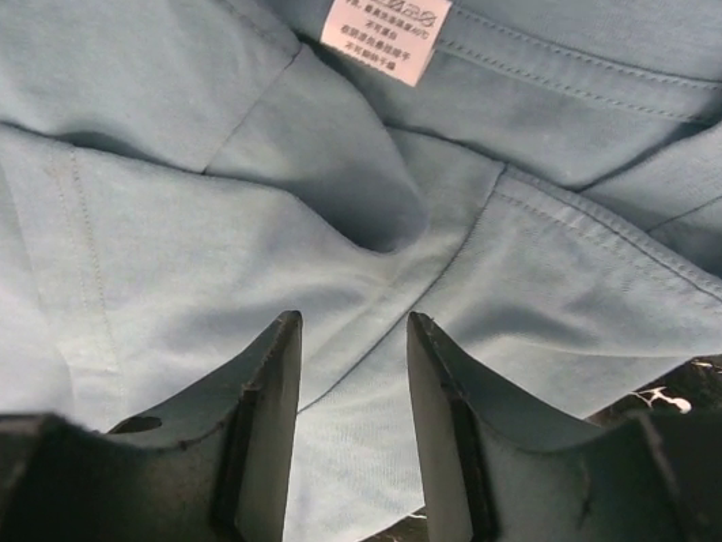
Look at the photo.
Q: In this picture, how far from the camera is point (x=215, y=192)? A rough figure will do. Write numbers in words.
A: seventeen centimetres
Q: So how far away from us is point (x=356, y=101) in this picture? A rough figure will do. Write numbers in words.
A: fourteen centimetres
Q: Roughly how far is point (x=215, y=192) from point (x=477, y=283) in the actual scene? A rough figure will do. Write numbers in words.
A: nine centimetres
Q: Determine the additional camera distance of point (x=509, y=326) over point (x=522, y=109). A rough figure will do. Write numbers in words.
A: four centimetres
Q: Figure out whether point (x=472, y=514) or point (x=477, y=283) is nearer the camera.
A: point (x=472, y=514)
